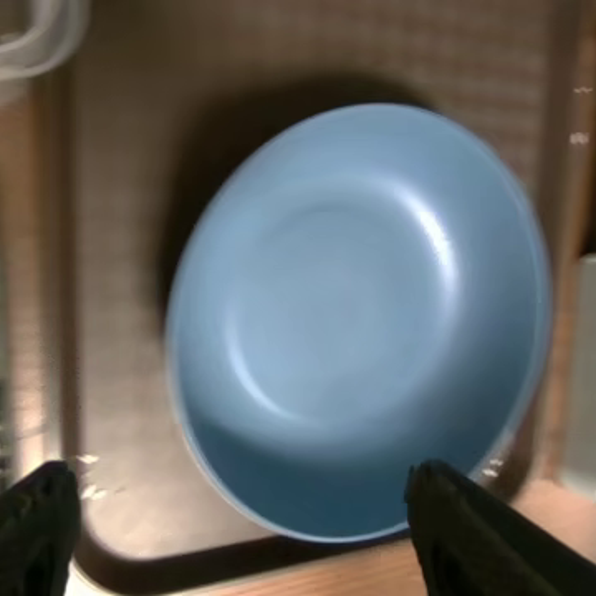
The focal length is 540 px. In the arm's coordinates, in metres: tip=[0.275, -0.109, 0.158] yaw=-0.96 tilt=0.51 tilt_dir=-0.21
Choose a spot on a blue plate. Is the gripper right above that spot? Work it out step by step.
Blue plate: pixel (358, 325)
Spot straight below the gripper: (100, 331)
Gap right in the picture ≈ 0.138 m
Gap up in the picture ≈ -0.004 m
Picture right, in the arm's axes = (cos(yaw), sin(yaw)) = (cos(-0.96), sin(-0.96)) = (0.574, -0.819)
Picture up, in the arm's axes = (-sin(yaw), cos(yaw)) = (0.819, 0.574)
Move = gap right × picture right + gap up × picture up = 0.138 × (0.574, -0.819) + (-0.004) × (0.819, 0.574) = (0.076, -0.115) m
Goal = tip + move = (0.275, -0.109) + (0.076, -0.115) = (0.351, -0.224) m
Length of the move = √(0.076² + (-0.115)²) = 0.138 m
Lined up (within 0.02 m)? 0.138 ≥ 0.02, so no
